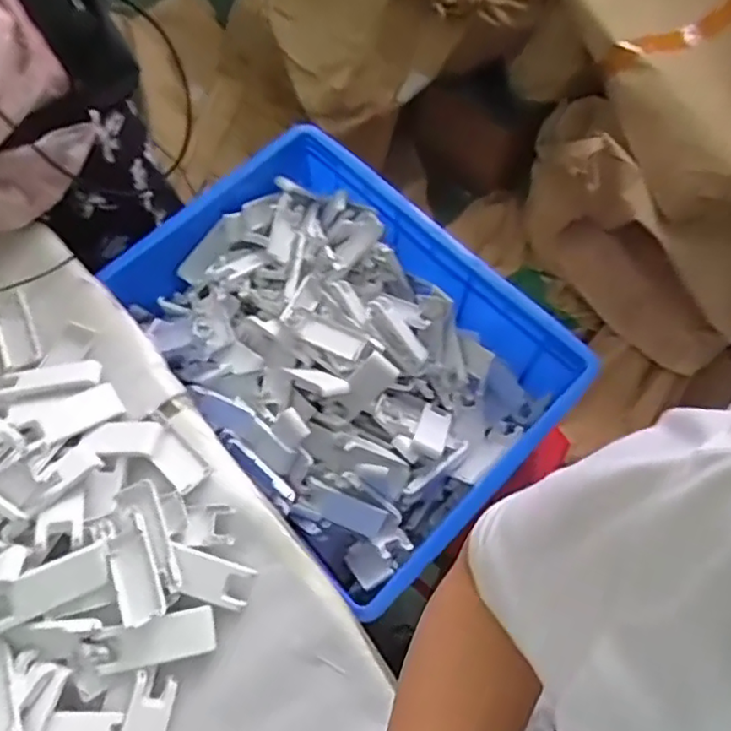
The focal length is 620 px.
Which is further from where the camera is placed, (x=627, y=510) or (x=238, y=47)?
(x=238, y=47)

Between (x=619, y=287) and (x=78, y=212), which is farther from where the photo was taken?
(x=619, y=287)

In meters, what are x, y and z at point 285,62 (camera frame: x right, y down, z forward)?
(-0.166, -0.631, 1.265)

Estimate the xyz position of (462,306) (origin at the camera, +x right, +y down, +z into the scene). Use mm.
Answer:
(133, -80, 843)

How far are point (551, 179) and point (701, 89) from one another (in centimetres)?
33.0

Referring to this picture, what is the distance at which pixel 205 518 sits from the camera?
1.922ft

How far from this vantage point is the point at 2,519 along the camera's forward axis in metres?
0.534

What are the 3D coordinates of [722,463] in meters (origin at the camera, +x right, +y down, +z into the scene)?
(0.112, 0.031, 0.197)

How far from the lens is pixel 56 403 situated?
24.47 inches

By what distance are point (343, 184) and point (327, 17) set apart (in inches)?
25.01

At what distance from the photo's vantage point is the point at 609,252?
1.254 m

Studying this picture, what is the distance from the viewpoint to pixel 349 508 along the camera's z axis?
0.732 meters

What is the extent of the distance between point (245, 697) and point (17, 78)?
620 millimetres

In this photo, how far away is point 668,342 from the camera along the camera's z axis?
125.1 cm

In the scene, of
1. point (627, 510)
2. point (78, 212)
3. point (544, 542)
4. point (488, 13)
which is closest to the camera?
point (627, 510)

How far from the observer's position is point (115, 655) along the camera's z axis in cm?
53.3

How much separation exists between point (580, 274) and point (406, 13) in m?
0.639

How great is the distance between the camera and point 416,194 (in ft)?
5.345

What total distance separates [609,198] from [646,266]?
0.497ft

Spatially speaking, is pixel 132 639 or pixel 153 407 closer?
pixel 132 639

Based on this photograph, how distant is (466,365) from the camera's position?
79.7cm

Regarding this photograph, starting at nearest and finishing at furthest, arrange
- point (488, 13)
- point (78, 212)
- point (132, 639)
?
point (132, 639) → point (78, 212) → point (488, 13)

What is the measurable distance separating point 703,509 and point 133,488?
49.2cm
